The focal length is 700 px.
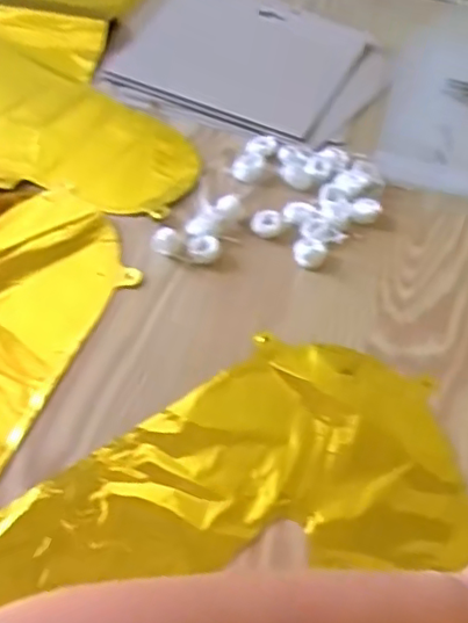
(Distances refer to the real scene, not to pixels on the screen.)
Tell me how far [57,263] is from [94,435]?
143mm

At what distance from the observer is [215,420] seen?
0.432 m

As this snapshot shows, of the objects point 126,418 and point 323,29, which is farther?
point 323,29

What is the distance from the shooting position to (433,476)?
417 mm

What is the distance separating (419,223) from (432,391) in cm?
15.0

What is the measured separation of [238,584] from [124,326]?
22.3cm

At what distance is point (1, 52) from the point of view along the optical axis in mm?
655

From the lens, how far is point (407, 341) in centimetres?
48.2

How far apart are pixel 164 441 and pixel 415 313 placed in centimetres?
20.1

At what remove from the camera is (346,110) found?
634mm

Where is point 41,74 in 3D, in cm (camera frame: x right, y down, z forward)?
(-17.8, -21.8, 64.6)

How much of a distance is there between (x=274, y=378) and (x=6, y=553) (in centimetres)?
19.3

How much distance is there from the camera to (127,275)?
1.639 ft

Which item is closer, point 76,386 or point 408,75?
point 76,386

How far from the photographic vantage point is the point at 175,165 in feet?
1.906

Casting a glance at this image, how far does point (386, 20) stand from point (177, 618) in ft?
2.117

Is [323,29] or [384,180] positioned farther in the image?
[323,29]

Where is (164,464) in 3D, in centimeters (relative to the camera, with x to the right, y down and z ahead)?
(-4.2, 9.2, 41.3)

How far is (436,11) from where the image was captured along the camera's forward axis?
73.5 centimetres

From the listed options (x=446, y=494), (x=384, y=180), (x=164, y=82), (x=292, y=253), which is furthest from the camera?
(x=164, y=82)

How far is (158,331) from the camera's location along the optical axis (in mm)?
474

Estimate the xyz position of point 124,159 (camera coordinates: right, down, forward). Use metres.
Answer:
(-0.091, -0.126, 0.583)

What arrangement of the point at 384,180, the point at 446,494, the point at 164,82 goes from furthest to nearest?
the point at 164,82 > the point at 384,180 > the point at 446,494
